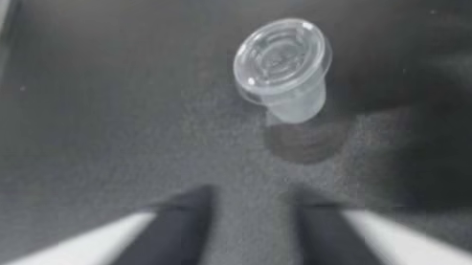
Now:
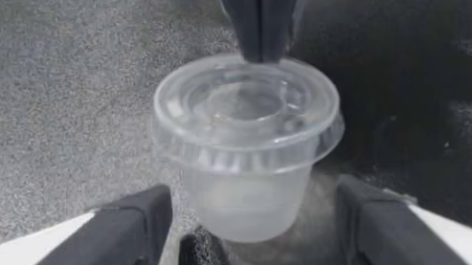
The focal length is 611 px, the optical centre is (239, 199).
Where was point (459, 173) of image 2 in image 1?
[410, 86]
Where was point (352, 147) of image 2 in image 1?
[350, 84]
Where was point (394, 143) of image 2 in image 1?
[374, 79]
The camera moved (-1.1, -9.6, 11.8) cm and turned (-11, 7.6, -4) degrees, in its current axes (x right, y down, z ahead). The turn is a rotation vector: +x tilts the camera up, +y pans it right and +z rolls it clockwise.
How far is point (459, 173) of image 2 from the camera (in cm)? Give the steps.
Same point in image 1: (410, 86)
Lens distortion: small
With the camera's turn undone = (410, 86) rotated by (11, -7.6, 4) degrees = (344, -26)
Parallax in y = -26 − 173 = -199 px
Pixels from centre = -26 − 199 = -225 px
Depth = (focal length × move down − pixels from centre × move ahead) ÷ parallax = (611 × (-9.6) − (-225) × 11.8) ÷ (-199) = (-5865.6 − (-2655)) ÷ (-199) = -3210.6 ÷ (-199) = 16.1 cm
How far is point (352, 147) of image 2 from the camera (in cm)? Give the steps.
Same point in image 1: (350, 84)
Lens distortion: small
With the camera's turn undone = (350, 84) rotated by (11, -7.6, 4) degrees = (284, -35)
Parallax in y = -35 − 147 = -182 px
Pixels from centre = -35 − 199 = -234 px
Depth = (focal length × move down − pixels from centre × move ahead) ÷ parallax = (611 × (-9.6) − (-234) × 11.8) ÷ (-182) = (-5865.6 − (-2761.2)) ÷ (-182) = -3104.4 ÷ (-182) = 17.1 cm
